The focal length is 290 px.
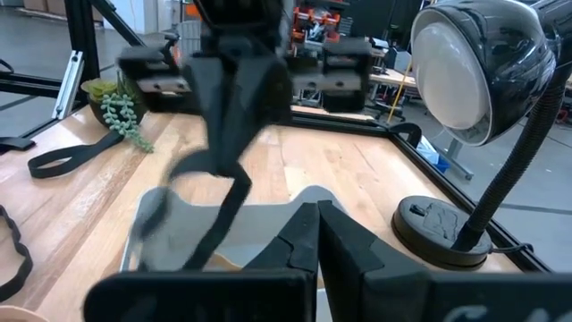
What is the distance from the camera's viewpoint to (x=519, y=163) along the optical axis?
328 millimetres

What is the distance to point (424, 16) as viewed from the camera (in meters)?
0.243

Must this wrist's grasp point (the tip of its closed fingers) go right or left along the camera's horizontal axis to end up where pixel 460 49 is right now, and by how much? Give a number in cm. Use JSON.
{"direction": "right", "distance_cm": 11.8}

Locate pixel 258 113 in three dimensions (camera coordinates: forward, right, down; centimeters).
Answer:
(19.1, -1.9, -3.3)

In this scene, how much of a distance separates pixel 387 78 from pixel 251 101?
2397 mm

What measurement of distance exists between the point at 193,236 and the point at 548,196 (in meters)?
3.507

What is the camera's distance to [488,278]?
34 millimetres

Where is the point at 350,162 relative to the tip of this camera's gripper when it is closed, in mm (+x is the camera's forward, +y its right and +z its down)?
(489, 121, -20)

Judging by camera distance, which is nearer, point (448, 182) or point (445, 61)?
point (445, 61)

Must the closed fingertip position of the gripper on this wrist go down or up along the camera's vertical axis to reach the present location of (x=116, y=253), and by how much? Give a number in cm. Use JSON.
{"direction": "down", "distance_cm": 7.6}

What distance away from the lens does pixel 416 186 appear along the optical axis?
55.1cm

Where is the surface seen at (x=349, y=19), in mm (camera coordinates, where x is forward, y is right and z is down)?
(3867, 842, -1931)

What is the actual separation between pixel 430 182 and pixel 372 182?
0.453 ft

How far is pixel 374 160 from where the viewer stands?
2.061 feet

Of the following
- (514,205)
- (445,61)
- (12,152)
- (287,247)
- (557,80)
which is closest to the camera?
(287,247)

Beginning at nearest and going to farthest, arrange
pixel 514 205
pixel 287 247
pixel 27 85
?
pixel 287 247, pixel 27 85, pixel 514 205

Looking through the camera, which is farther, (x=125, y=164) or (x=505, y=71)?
(x=125, y=164)

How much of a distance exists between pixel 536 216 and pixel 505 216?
34.5 centimetres

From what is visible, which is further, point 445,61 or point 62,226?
point 62,226

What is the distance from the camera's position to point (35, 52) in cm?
321.7

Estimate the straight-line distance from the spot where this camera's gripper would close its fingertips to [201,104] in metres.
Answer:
0.117

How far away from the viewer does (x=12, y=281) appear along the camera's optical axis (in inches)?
9.66

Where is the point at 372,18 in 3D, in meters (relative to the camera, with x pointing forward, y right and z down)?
(3.890, 1.150, -1.957)

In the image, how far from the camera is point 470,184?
8.187ft

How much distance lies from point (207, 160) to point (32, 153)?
1.377 feet

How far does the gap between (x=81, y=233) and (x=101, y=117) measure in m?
0.276

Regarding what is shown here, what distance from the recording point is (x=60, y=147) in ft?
1.498
